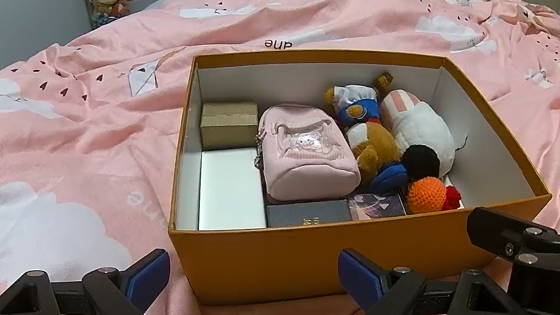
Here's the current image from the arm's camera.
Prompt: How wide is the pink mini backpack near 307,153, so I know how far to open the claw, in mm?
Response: 88 mm

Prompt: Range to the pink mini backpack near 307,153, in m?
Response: 0.298 m

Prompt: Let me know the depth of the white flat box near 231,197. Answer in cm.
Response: 30.6 cm

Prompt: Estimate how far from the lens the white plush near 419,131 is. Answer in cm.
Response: 30.3 cm

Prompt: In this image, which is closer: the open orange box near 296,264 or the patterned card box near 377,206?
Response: The open orange box

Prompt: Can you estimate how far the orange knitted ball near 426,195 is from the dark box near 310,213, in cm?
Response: 11.7 cm

